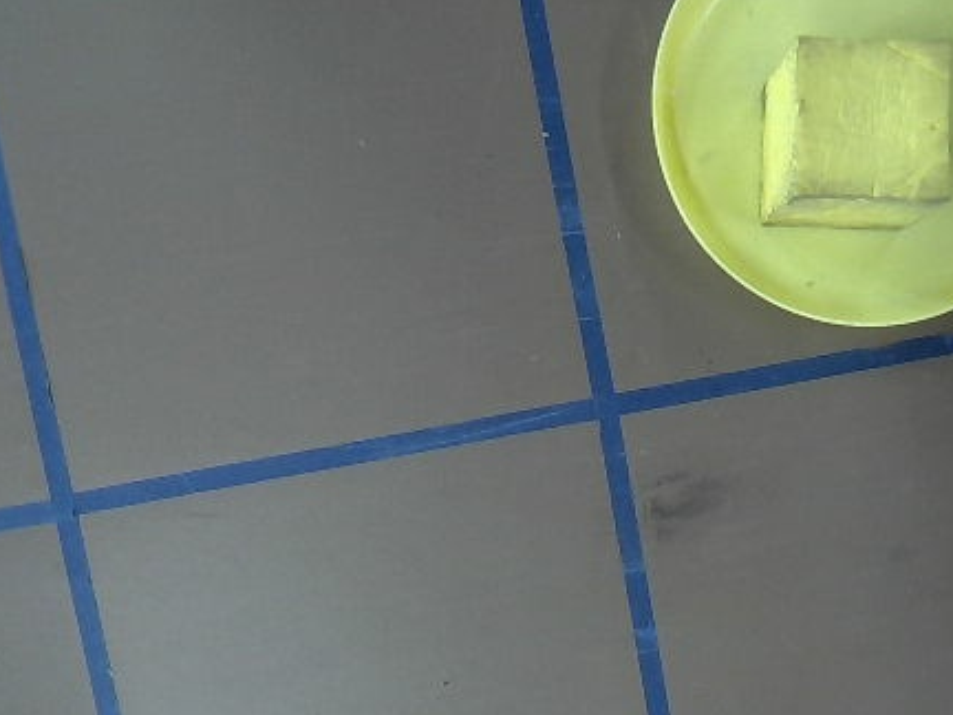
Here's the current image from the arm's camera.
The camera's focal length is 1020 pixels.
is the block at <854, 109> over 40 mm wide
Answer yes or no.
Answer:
Yes
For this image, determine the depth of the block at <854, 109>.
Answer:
Approximately 38.8 cm
